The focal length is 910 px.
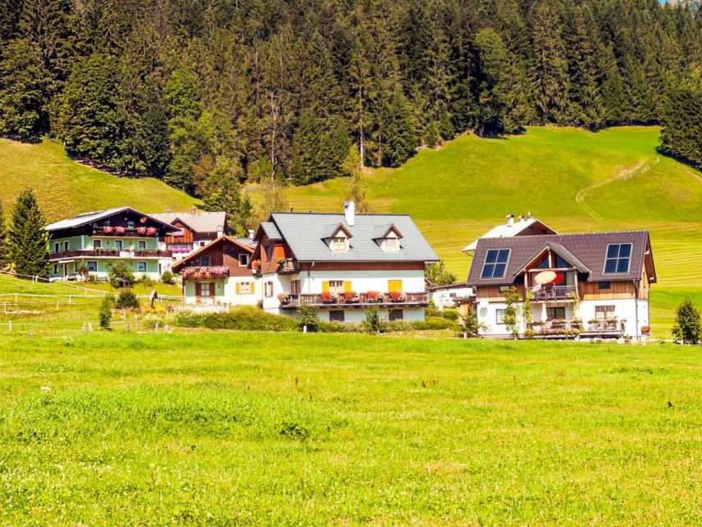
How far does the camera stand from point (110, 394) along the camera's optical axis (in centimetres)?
1904

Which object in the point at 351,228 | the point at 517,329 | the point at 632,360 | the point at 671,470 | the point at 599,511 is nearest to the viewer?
the point at 599,511

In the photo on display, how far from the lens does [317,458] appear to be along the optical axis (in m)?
14.4

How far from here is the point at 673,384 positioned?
2474 centimetres

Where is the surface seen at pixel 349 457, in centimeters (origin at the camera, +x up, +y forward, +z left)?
(-311, 1453, 3)

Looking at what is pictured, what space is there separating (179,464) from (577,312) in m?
53.0

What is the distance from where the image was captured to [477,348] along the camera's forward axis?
4018 cm

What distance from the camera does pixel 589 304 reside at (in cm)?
6330

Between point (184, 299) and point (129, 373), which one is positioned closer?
point (129, 373)

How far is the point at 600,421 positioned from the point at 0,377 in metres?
15.4

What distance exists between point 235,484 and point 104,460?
2.61m

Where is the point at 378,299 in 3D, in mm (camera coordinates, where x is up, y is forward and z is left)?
(-2688, 67998, -2100)

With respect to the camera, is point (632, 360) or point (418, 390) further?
point (632, 360)

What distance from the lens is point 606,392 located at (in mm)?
22978

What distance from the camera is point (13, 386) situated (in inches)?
876

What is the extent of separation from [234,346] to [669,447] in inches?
1010

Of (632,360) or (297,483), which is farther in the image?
(632,360)

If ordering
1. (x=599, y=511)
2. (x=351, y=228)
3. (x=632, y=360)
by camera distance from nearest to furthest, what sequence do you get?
(x=599, y=511) < (x=632, y=360) < (x=351, y=228)

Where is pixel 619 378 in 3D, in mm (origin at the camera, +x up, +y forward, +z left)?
(-3351, 26430, -7829)

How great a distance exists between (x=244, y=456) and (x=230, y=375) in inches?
498

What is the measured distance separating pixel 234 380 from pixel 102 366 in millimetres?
5326

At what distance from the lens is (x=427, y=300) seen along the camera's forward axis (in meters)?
69.2

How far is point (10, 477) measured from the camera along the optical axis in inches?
480
